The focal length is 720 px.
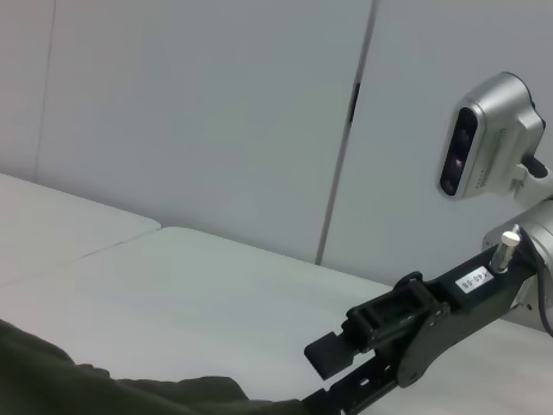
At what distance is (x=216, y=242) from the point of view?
2.638 ft

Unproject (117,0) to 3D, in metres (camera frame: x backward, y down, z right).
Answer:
(-0.841, -0.242, -0.186)

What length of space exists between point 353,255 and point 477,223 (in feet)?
0.438

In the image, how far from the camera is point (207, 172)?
2.761ft

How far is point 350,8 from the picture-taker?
0.765 m

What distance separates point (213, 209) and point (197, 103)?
0.125 metres

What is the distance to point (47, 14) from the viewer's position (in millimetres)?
871

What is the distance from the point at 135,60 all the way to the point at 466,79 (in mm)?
374

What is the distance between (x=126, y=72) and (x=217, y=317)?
38.4 centimetres

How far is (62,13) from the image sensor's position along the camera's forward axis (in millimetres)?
865

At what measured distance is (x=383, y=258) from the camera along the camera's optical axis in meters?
0.795

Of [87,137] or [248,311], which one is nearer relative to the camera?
[248,311]

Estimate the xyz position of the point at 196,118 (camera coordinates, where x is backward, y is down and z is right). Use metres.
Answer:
(-0.836, -0.103, -0.093)

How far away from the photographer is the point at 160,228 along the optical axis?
818 millimetres

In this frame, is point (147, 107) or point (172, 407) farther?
point (147, 107)

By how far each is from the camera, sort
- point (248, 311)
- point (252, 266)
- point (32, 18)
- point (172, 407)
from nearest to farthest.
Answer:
point (172, 407) → point (248, 311) → point (252, 266) → point (32, 18)

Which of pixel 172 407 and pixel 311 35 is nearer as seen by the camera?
pixel 172 407

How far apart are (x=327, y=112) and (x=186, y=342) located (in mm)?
348

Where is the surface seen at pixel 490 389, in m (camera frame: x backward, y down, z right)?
(-0.560, 0.137, 0.160)

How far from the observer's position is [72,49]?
0.869m

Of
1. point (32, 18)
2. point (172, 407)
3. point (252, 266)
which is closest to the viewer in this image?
point (172, 407)

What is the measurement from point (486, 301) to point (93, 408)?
0.761 feet

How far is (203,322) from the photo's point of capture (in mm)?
574
